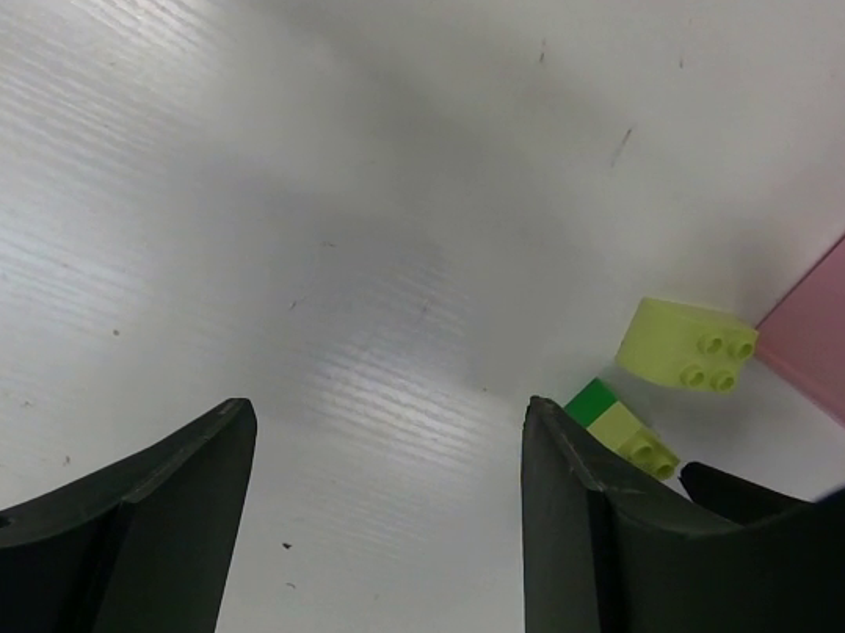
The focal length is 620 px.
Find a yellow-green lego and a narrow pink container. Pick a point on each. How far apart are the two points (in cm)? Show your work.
Yellow-green lego: pixel (679, 345), depth ≈ 25.0 cm
Narrow pink container: pixel (825, 337), depth ≈ 24.8 cm
Difference in the image plane ≈ 5.9 cm
Depth difference = 25.0 − 24.8 = 0.2 cm
Straight-line distance = √(difference in the image plane² + depth difference²) = √(5.9² + 0.2²) = 5.9 cm
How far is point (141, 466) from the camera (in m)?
0.107
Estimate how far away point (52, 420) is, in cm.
23.1
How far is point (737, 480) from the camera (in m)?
0.246
